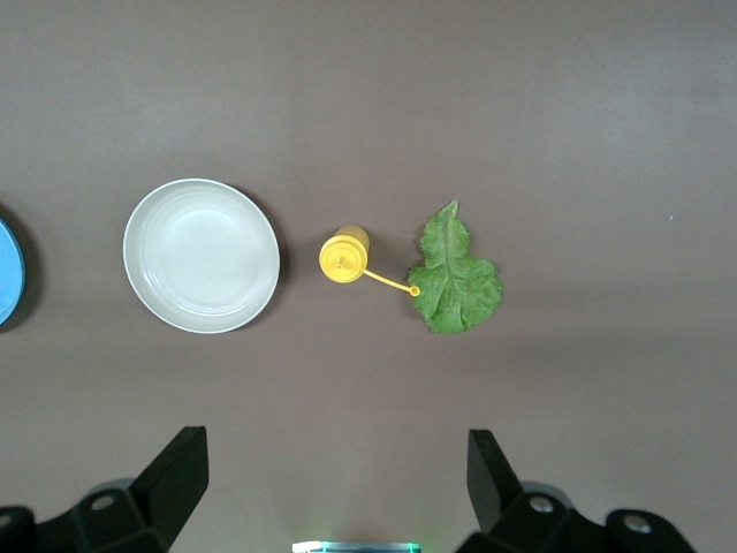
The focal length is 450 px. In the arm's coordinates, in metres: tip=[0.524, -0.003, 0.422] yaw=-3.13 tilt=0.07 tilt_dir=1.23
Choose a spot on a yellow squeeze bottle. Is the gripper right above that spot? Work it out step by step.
Yellow squeeze bottle: pixel (342, 255)
Going straight down, the gripper lands at: (367, 263)
Offset right in the picture ~ -0.020 m
Offset up in the picture ~ 0.033 m
Picture right, in the arm's axes = (cos(yaw), sin(yaw)) = (cos(-3.13), sin(-3.13)) = (-1.000, -0.012)
Picture up, in the arm's axes = (-sin(yaw), cos(yaw)) = (0.012, -1.000)
Move = offset right * picture right + offset up * picture up = -0.020 * (-1.000, -0.012) + 0.033 * (0.012, -1.000) = (0.020, -0.033) m
Target = tip + move = (0.524, -0.003) + (0.020, -0.033) = (0.544, -0.036) m
Distance to move = sqrt(0.020**2 + (-0.033)**2) = 0.039 m
Lined up (within 0.02 m)? 0.039 >= 0.02, so no
